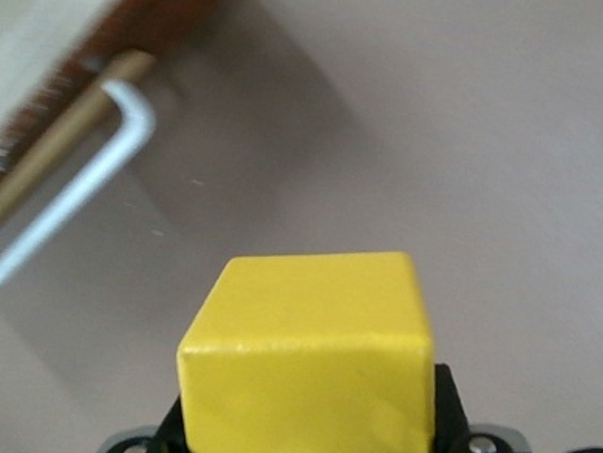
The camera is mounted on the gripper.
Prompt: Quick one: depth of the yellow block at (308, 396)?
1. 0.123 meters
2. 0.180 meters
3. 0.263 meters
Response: 1. 0.123 meters

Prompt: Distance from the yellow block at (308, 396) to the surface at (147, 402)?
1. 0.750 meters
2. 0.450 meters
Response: 2. 0.450 meters

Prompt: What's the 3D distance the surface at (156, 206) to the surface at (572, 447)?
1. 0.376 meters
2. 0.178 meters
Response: 1. 0.376 meters

